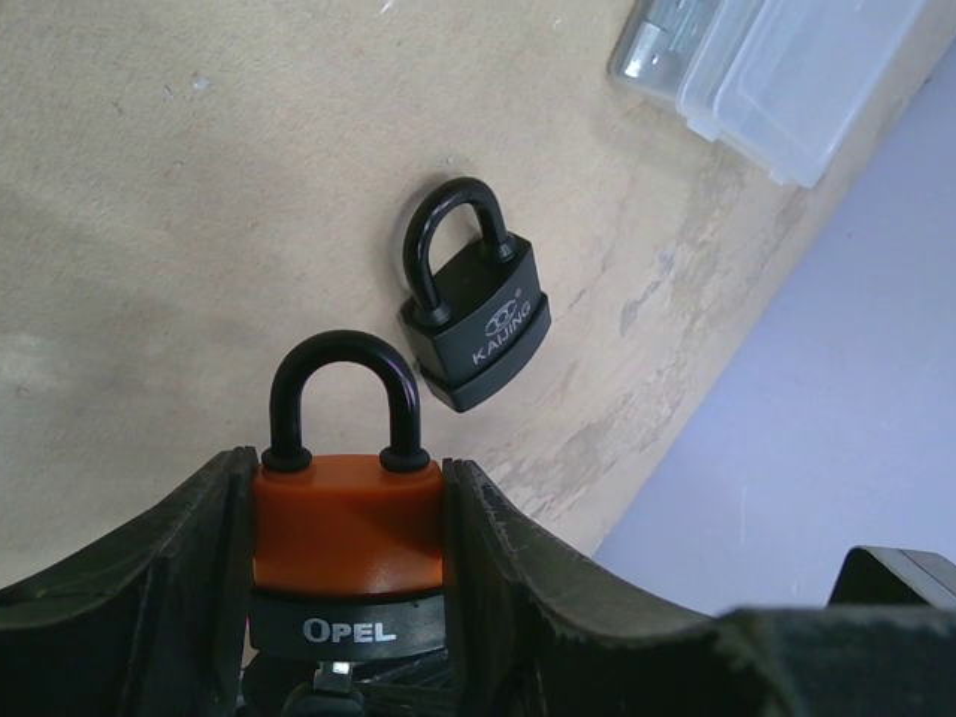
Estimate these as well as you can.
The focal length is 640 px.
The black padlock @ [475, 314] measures 5 cm across.
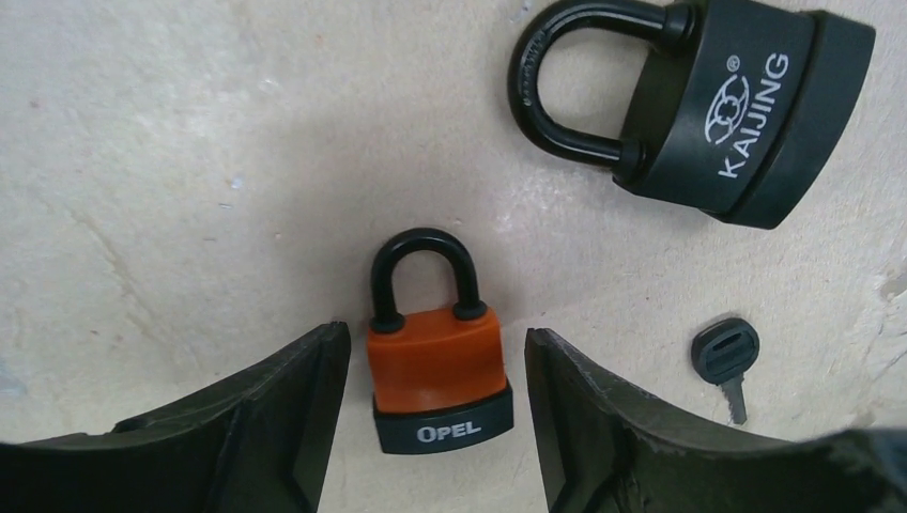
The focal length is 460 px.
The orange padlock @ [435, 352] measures 4 cm across.
